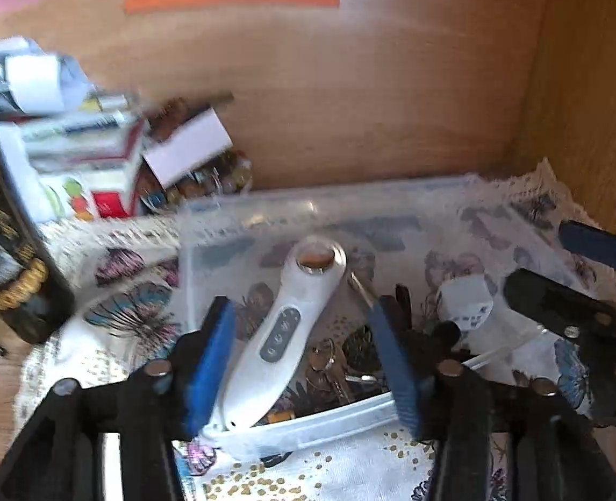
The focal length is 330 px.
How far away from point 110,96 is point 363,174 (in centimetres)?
30.5

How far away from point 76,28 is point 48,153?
0.147 m

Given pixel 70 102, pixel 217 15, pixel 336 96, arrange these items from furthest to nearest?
pixel 336 96
pixel 217 15
pixel 70 102

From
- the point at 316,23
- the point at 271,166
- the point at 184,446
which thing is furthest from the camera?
the point at 271,166

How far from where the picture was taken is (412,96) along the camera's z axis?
0.349 metres

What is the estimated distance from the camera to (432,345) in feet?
0.286

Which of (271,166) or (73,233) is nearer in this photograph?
(73,233)

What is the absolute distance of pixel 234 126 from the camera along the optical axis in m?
0.321

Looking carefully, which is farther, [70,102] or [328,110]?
[328,110]

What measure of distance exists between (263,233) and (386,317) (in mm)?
215

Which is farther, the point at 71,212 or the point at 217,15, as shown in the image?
the point at 217,15

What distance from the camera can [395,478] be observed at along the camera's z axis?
0.157 meters

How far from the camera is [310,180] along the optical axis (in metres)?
0.390

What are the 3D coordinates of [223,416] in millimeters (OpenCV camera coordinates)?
(-49, 98, 172)

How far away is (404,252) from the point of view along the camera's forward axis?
0.300m

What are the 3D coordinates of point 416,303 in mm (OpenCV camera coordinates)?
(88, 44, 257)

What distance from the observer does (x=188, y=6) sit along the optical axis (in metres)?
0.224

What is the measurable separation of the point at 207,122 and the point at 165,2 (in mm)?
129

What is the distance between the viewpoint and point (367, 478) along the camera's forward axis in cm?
15.8

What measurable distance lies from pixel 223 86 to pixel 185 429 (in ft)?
1.005

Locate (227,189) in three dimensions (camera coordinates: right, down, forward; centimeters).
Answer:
(-7.0, -5.2, 27.9)

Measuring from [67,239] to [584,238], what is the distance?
358 mm

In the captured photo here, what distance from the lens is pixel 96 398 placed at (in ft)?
0.225
